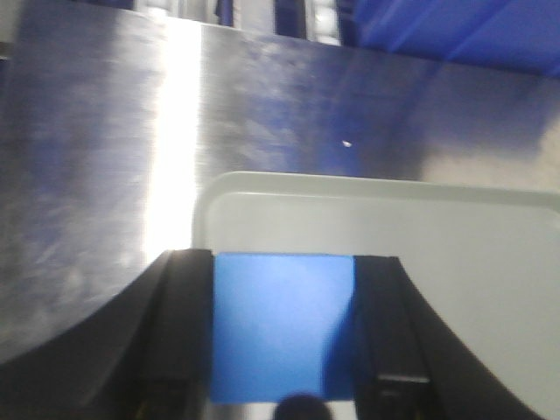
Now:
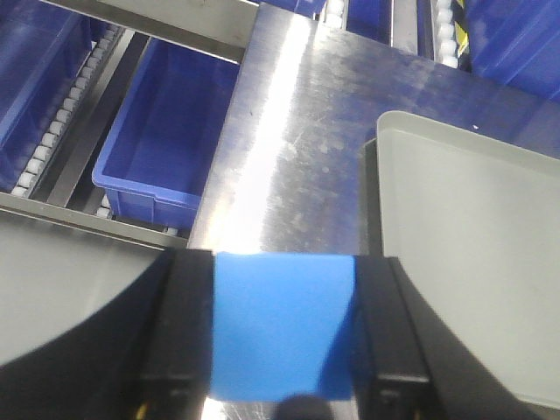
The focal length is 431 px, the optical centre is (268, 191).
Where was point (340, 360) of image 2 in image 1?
moved
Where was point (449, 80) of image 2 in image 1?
[315, 70]
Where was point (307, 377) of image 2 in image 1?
moved
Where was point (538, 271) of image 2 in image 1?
hidden
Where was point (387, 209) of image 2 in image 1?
hidden
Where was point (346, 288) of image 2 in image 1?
moved
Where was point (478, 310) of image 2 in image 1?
out of view
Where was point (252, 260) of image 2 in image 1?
moved
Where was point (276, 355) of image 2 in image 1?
moved
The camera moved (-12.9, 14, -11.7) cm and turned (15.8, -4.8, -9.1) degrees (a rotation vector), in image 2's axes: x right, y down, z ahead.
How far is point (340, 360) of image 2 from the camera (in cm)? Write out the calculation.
In image 1: it moved, so can't triangulate
Estimated depth ≈ 9.9 cm
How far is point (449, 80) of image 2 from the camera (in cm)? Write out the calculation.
In image 1: (315, 70)
Lens distortion: small
With the camera's turn undone = (315, 70) rotated by (-15.8, 4.8, 9.1) degrees = (359, 202)
Parallax in y = 202 - 80 = 122 px
Pixels from centre = 202 - 191 = 11 px
Depth = (focal length · move down - pixels from centre · move ahead) / parallax = (431 · 14 - 11 · (-11.7)) / 122 = (6034 - (-128.7)) / 122 = 6162.7 / 122 = 50.5 cm
